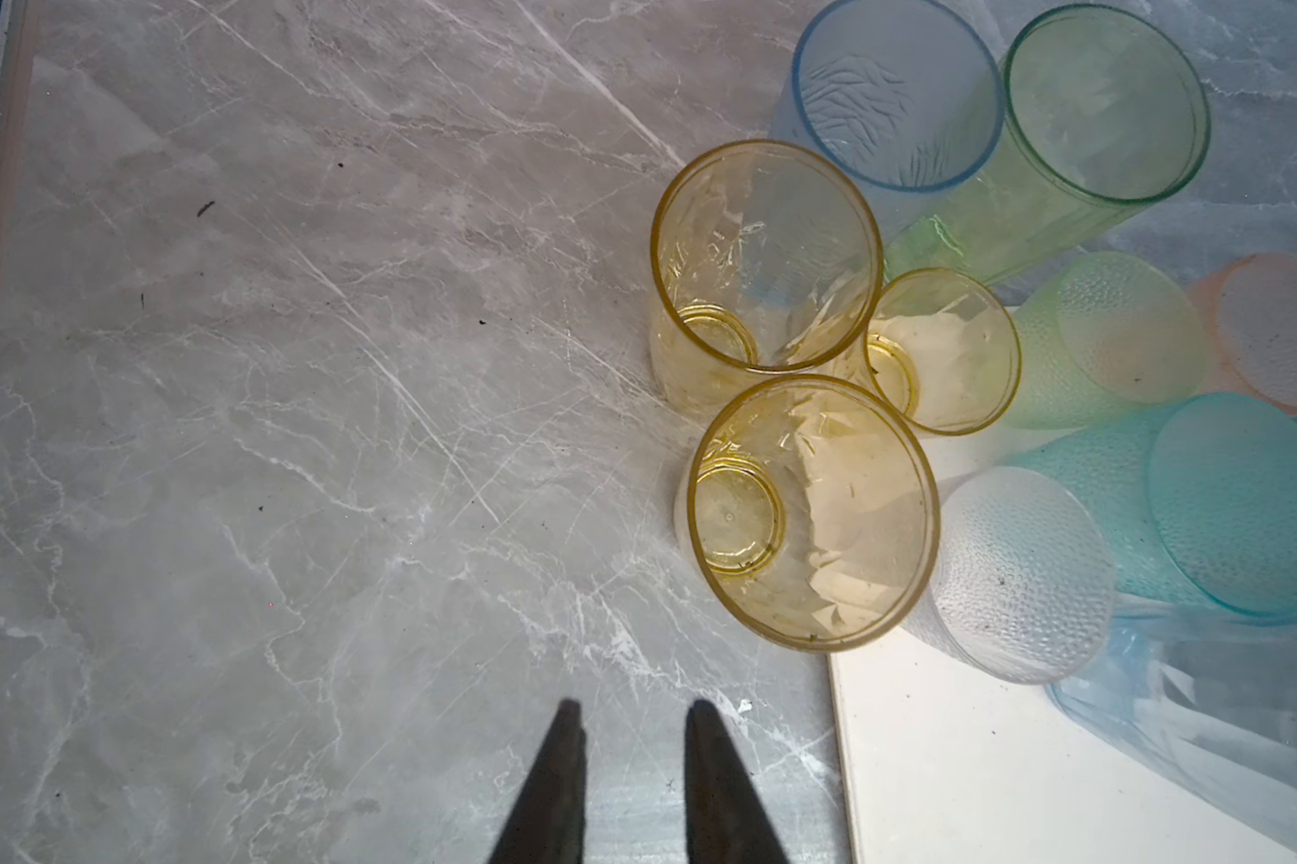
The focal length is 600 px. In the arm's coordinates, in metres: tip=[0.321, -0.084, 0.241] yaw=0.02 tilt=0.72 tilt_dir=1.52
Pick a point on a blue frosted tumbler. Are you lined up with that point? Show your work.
Blue frosted tumbler: pixel (1201, 482)
Where the gripper would land if lowered vertically: (603, 612)
Gap right in the picture ~ 0.224 m
Gap up in the picture ~ 0.051 m
Picture right, in the arm's axes = (cos(yaw), sin(yaw)) = (cos(0.02), sin(0.02)) = (1.000, 0.020)
Picture up, in the arm's axes = (-sin(yaw), cos(yaw)) = (-0.020, 1.000)
Move = gap right * picture right + gap up * picture up = 0.224 * (1.000, 0.020) + 0.051 * (-0.020, 1.000) = (0.223, 0.055) m
Target = tip + move = (0.321, -0.084) + (0.223, 0.055) = (0.544, -0.029) m
Length of the move = sqrt(0.223**2 + 0.055**2) = 0.230 m
Lined up (within 0.02 m)? 0.230 >= 0.02, so no
